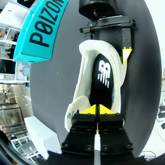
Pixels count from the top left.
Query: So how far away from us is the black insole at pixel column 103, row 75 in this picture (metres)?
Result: about 0.18 meters
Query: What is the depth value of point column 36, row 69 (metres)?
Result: about 0.45 meters
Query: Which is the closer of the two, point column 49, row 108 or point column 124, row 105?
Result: point column 124, row 105
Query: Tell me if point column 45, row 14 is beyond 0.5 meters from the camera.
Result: no
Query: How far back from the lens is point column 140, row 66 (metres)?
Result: about 0.17 meters
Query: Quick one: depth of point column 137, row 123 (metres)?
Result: about 0.17 meters
